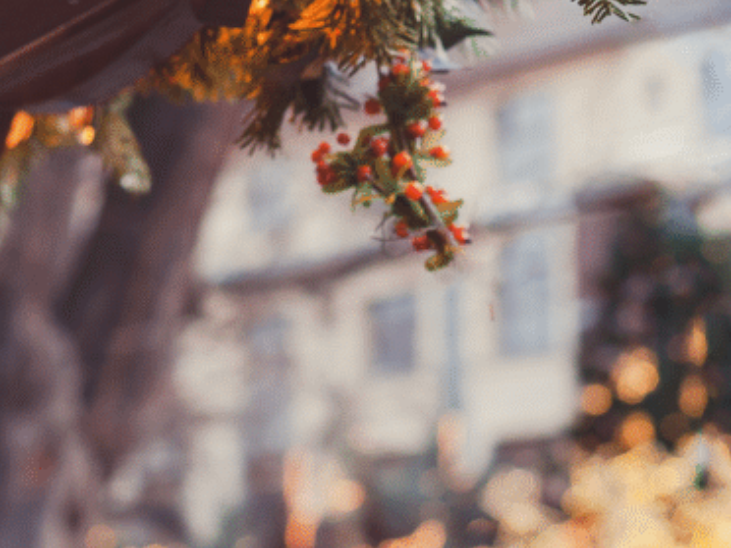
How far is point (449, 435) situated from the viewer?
31.0 metres

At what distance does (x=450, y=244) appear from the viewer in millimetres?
2922

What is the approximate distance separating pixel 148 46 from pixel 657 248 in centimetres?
2177

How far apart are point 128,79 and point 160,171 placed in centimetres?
660

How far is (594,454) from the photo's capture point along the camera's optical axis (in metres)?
24.6

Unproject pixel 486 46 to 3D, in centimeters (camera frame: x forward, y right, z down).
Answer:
(330, 18, -35)

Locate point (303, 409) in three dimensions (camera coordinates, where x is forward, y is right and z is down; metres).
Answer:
(39.44, -1.09, 2.42)

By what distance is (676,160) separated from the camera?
1328 inches

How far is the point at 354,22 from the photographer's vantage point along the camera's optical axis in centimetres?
288

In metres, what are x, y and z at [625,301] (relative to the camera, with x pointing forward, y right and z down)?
(24.43, 2.93, 0.31)

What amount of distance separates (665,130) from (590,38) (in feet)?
6.88

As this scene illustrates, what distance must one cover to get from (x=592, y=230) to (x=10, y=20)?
1296 inches

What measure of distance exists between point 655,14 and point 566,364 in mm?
11788

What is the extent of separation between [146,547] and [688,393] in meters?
13.5

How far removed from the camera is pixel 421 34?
120 inches

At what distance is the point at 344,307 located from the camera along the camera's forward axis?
1762 inches

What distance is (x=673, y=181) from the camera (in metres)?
32.2

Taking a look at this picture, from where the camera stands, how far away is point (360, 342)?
44.4m
